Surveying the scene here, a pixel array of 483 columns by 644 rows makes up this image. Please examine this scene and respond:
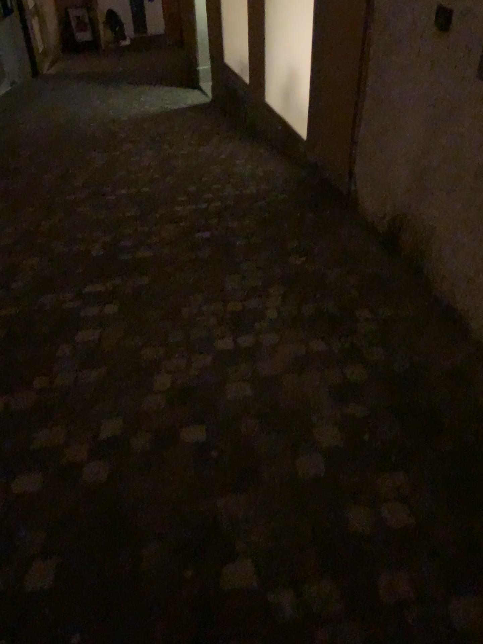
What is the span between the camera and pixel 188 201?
3729 mm

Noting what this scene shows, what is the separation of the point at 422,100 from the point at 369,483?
1.67 meters

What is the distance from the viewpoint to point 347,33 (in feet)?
11.1

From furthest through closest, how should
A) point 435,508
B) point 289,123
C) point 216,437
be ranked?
point 289,123 > point 216,437 > point 435,508

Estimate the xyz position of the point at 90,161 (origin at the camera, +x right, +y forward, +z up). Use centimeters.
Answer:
(-136, 484, 140)

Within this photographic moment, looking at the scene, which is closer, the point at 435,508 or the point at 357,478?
the point at 435,508

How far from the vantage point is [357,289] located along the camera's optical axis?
252cm

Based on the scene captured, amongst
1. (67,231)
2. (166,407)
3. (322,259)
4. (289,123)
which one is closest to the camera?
(166,407)

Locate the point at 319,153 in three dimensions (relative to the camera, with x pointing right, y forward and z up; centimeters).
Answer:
(58, 389, 118)

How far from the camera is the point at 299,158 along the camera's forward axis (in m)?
4.40

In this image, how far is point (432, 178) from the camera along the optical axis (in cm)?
229

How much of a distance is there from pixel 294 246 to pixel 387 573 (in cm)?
196

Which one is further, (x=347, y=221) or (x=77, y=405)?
(x=347, y=221)

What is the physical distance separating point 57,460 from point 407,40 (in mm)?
2298

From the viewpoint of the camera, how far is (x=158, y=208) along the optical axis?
364 cm

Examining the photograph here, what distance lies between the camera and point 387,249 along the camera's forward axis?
2.79m

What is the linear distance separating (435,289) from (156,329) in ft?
4.11

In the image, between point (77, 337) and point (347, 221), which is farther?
point (347, 221)

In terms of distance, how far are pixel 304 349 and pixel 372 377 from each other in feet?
0.98

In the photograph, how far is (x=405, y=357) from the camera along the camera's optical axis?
6.70 feet

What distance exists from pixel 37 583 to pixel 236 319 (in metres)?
1.30

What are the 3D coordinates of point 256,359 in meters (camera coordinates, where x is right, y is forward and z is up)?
(0.06, 2.07, -0.17)

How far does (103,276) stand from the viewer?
2787 millimetres
